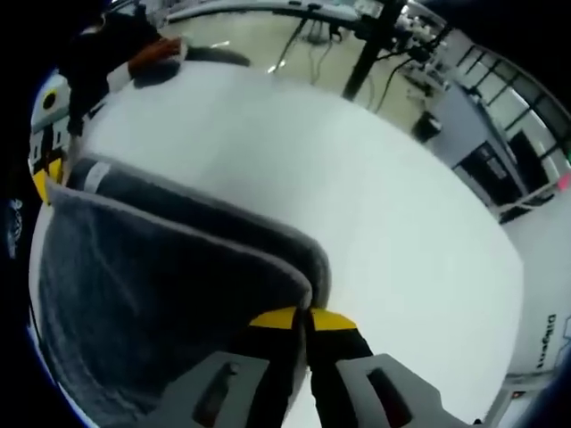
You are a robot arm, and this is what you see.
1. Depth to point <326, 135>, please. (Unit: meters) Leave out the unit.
0.185
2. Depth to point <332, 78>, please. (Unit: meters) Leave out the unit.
1.491
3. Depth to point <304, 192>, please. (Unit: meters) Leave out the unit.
0.156
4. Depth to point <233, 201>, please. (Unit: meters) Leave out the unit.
0.140
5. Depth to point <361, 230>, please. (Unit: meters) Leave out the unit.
0.156
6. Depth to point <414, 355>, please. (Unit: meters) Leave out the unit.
0.126
